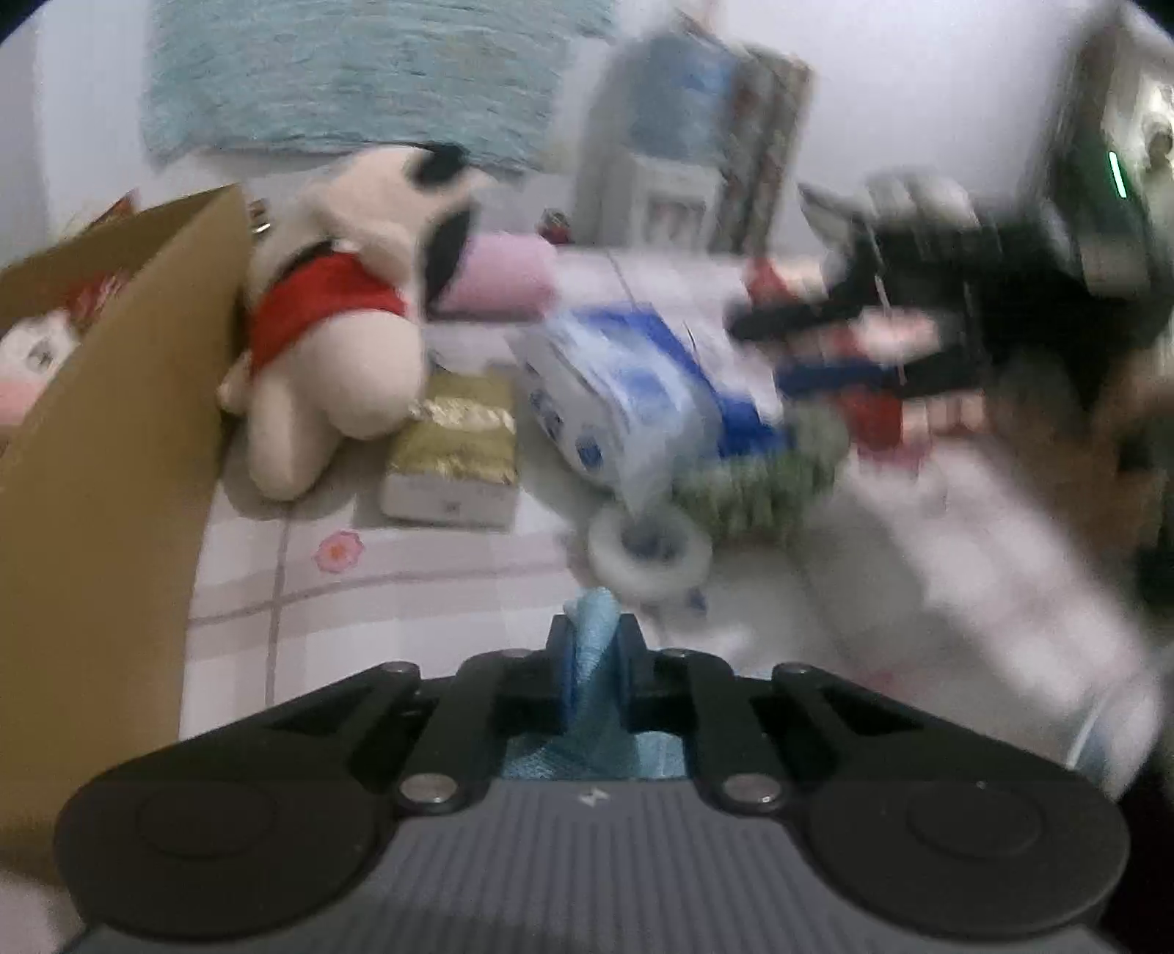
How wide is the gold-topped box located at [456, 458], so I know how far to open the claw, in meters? 0.047 meters.
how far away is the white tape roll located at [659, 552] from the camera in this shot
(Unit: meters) 0.209 meters.
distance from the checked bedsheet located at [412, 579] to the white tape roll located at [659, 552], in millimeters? 93 millimeters.
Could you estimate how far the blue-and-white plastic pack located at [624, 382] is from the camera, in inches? 7.9 inches.
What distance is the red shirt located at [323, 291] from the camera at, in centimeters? 18.0 centimeters.
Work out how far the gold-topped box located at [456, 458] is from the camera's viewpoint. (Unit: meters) 0.194 meters.
